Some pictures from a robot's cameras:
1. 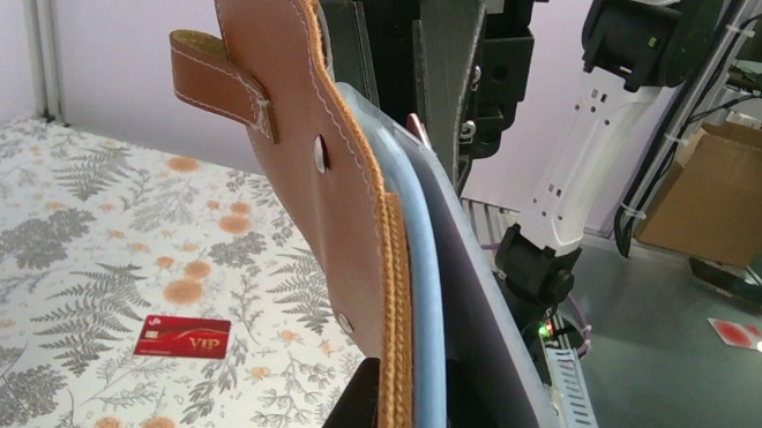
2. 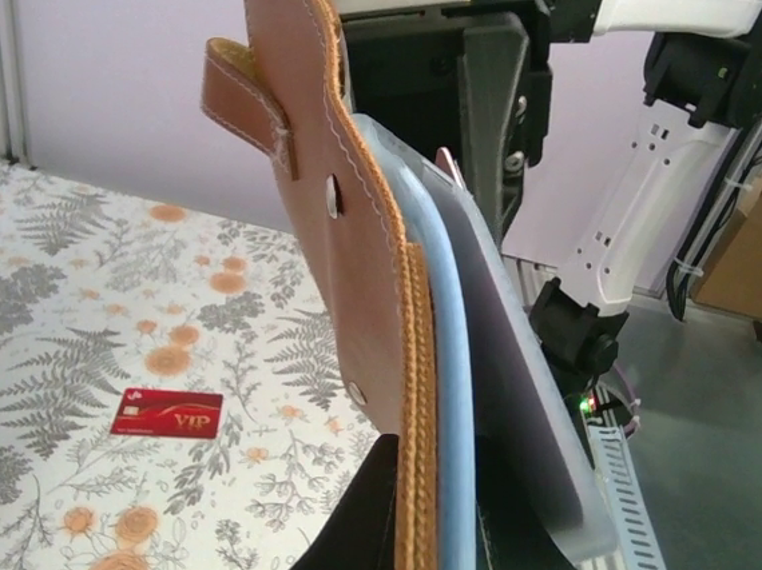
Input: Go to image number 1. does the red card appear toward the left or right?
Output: left
